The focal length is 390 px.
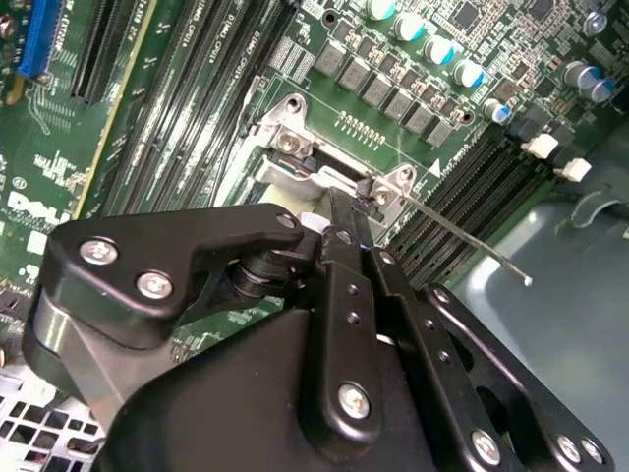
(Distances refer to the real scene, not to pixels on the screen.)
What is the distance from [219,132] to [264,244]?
7.0 cm

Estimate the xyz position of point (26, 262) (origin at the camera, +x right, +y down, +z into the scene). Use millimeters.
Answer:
(-137, 13, 183)

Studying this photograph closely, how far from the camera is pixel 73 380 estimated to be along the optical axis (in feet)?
0.223

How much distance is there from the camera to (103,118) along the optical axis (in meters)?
0.149

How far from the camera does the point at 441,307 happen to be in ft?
0.371

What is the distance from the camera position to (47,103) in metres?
0.145

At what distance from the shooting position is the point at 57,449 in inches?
9.41

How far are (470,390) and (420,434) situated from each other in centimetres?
1.5

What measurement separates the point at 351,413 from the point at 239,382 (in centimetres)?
1.9

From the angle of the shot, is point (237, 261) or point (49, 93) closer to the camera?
point (237, 261)

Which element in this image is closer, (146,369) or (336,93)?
(146,369)

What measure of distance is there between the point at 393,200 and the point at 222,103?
8.0 cm

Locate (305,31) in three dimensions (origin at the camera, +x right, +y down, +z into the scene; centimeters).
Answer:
(-0.3, -7.1, 13.6)

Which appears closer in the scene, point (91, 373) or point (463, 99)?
point (91, 373)

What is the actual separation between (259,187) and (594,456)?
133 millimetres

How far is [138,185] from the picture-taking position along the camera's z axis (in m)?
0.161

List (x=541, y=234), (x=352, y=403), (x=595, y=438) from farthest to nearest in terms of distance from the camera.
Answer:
(x=541, y=234), (x=595, y=438), (x=352, y=403)

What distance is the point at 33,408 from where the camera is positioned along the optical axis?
0.247 meters

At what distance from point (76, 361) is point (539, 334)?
0.161m

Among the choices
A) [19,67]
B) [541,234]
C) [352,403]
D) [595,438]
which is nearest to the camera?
[352,403]

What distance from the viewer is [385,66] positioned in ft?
0.468

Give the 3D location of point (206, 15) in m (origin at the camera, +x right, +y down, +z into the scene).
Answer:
(-0.036, -0.074, 0.130)

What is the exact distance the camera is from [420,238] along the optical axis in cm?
18.4
